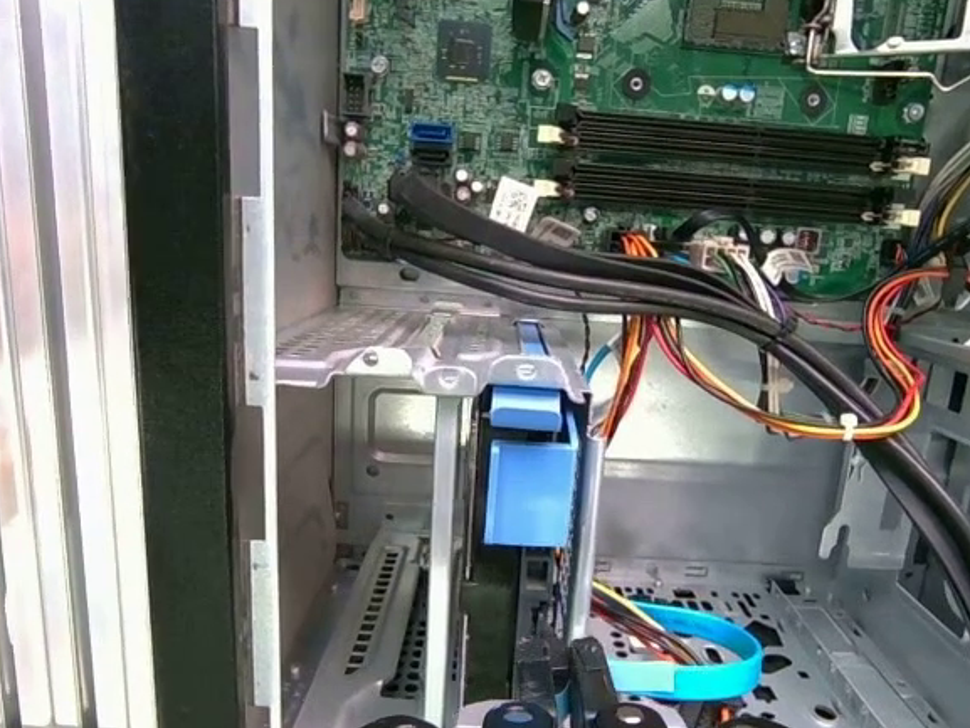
The small white sticker at pixel (516, 197): how wide?

About 13 mm.

How far away does the board at pixel (409, 24) sit from the point where this was shot?

It's about 266 mm away.

Nearer to camera: the motherboard at pixel (648, 100), or the small white sticker at pixel (516, 197)?

That's the small white sticker.

